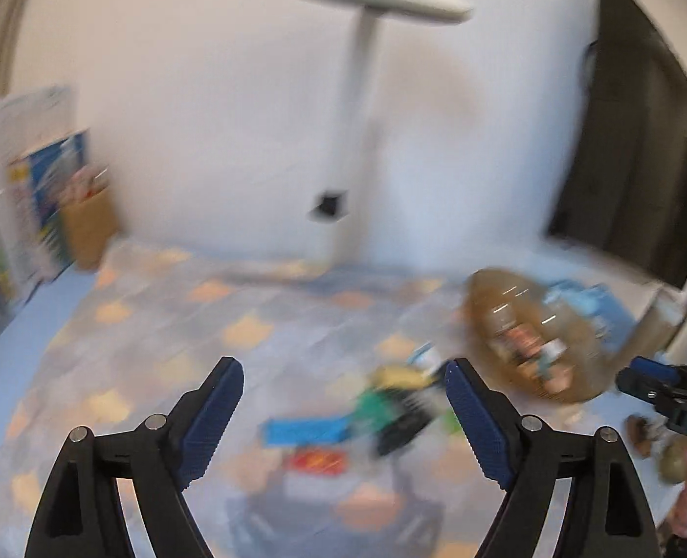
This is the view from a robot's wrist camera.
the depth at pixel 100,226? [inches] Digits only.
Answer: 13.3
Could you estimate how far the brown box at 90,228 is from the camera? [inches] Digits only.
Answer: 12.7
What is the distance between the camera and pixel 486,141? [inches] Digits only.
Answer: 15.7
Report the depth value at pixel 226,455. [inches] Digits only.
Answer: 8.2
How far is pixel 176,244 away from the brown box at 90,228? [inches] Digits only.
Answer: 6.1
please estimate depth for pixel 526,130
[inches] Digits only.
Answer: 15.2
